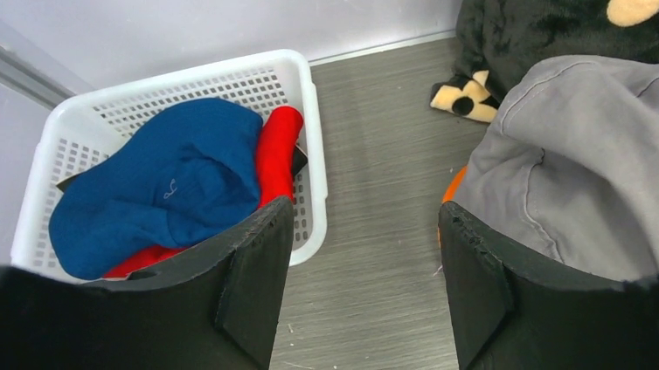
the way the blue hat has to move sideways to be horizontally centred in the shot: right.
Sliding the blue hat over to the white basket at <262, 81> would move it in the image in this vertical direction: up.
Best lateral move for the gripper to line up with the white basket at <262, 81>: left.
